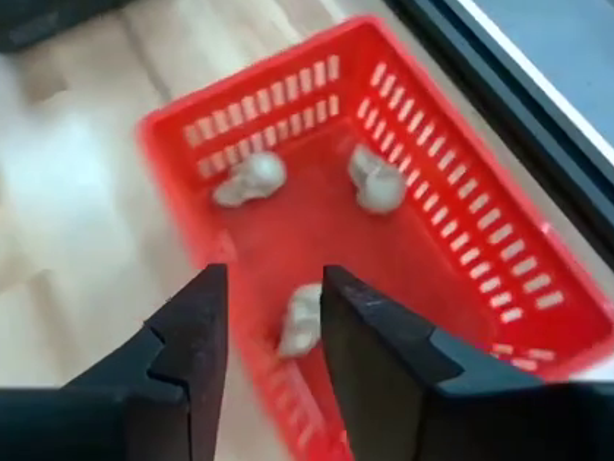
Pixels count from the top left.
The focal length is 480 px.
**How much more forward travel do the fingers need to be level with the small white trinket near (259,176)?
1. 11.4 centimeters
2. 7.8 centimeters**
1

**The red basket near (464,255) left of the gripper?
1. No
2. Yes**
1

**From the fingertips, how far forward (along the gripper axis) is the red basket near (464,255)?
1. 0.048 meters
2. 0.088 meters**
2

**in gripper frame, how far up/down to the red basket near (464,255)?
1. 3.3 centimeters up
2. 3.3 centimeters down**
2

